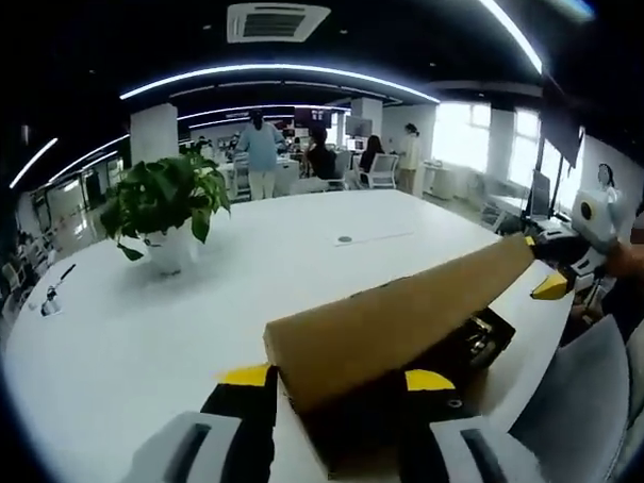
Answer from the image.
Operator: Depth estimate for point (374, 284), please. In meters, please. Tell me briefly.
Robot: The z-distance from the camera to point (374, 284) is 0.46 m.
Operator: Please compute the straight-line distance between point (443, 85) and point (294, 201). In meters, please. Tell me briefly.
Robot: The distance of point (443, 85) from point (294, 201) is about 4.78 m.
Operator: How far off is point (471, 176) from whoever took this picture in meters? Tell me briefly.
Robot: In camera coordinates, point (471, 176) has a depth of 3.90 m.
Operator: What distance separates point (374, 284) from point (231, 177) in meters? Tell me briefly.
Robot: The distance from point (374, 284) to point (231, 177) is 3.06 m.
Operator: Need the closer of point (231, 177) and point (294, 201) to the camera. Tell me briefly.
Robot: Depth-wise, of point (231, 177) and point (294, 201), the nearer is point (294, 201).
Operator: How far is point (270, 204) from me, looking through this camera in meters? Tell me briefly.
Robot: Point (270, 204) is at a depth of 0.98 m.
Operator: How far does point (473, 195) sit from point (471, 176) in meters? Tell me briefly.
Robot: In the real scene, point (471, 176) and point (473, 195) are separated by 0.43 m, point to point.
